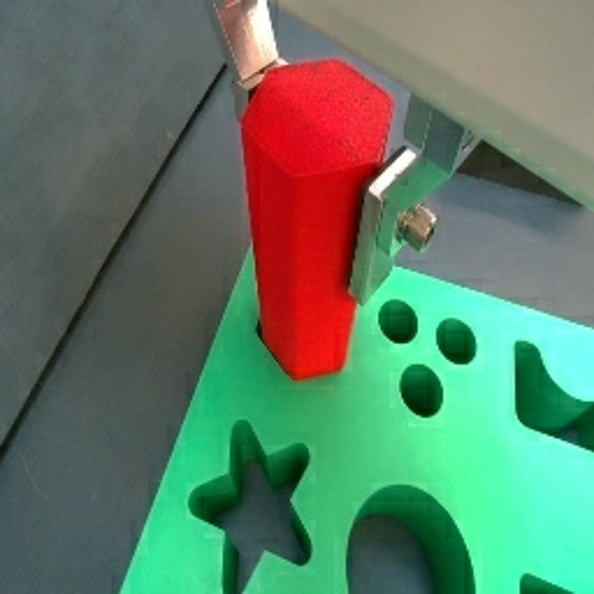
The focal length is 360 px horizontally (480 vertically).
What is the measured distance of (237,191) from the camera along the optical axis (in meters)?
0.316

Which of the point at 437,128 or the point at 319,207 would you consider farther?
the point at 319,207

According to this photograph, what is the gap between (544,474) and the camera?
16.6 centimetres

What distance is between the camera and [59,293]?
0.816 feet

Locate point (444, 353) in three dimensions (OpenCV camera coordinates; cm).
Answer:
(9.3, 2.4, 21.8)

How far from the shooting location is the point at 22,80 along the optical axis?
24.8 cm

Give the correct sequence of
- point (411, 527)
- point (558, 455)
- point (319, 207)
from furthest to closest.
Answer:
1. point (411, 527)
2. point (558, 455)
3. point (319, 207)

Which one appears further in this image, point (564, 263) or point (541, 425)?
point (564, 263)

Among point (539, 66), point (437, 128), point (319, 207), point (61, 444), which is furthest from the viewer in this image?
point (61, 444)

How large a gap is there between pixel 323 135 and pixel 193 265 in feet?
0.622

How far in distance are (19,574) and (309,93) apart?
0.232 metres

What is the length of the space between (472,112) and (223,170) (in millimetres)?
285

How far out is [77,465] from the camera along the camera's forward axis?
0.710 ft

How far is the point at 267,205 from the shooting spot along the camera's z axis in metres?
0.122

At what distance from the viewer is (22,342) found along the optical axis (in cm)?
22.9

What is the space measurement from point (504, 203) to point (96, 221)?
0.334 m

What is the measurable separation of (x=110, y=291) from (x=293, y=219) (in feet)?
0.682

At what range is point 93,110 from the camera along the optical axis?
282 mm

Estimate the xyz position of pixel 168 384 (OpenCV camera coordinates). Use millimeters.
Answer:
(-80, 42, 239)

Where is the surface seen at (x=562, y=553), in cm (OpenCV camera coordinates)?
(11.5, 8.0, 15.2)

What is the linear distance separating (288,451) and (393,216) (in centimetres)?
10.6

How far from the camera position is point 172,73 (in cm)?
34.4

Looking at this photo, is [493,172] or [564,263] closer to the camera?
[564,263]
